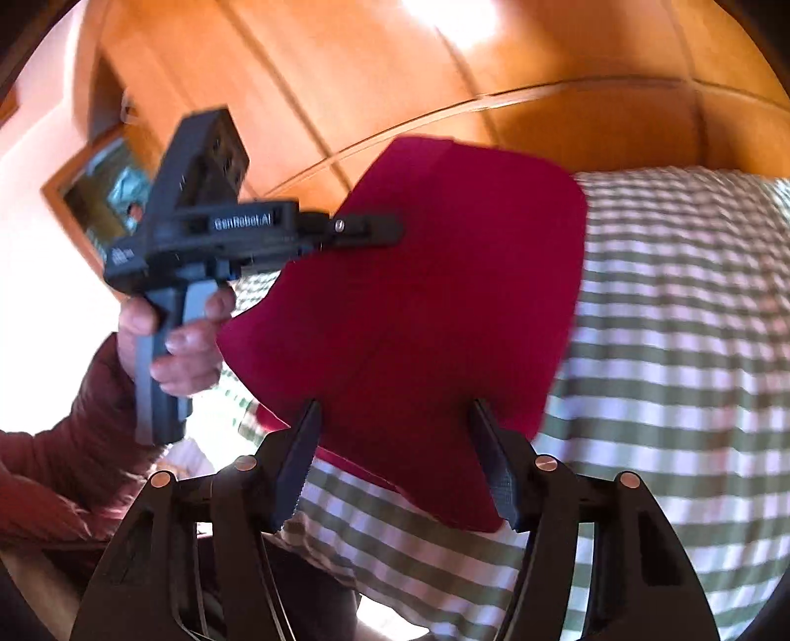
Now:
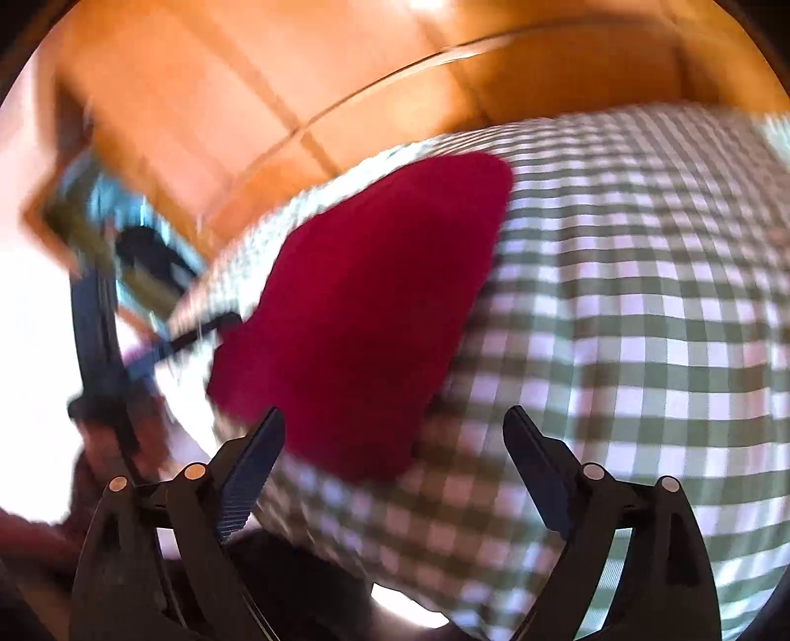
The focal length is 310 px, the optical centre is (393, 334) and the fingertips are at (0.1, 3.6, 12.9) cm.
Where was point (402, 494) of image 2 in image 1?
[400, 512]
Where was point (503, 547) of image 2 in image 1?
[481, 568]
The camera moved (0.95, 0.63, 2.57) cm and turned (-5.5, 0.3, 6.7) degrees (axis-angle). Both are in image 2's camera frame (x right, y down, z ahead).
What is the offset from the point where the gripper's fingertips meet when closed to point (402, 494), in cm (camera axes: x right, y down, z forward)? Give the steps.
Same point in image 1: (400, 512)
Lens distortion: too large to triangulate
Estimated depth ≈ 15.5 cm
Right of the camera ≈ 0.5 cm
Down from the camera ≈ 8.9 cm
Offset = (right, down, depth) − fingertips = (0.5, 8.9, 15.5) − (0.1, 3.6, 12.9) = (0.4, 5.3, 2.6) cm
Between the fingers? no
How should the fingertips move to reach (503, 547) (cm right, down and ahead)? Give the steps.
Same point in image 1: (481, 568)
Lens distortion: too large to triangulate
Estimated depth ≈ 11.2 cm
Right of the camera ≈ 5.1 cm
Down from the camera ≈ 9.9 cm
Offset = (right, down, depth) − fingertips = (5.1, 9.9, 11.2) − (0.1, 3.6, 12.9) = (5.0, 6.3, -1.7) cm
Between the fingers? no
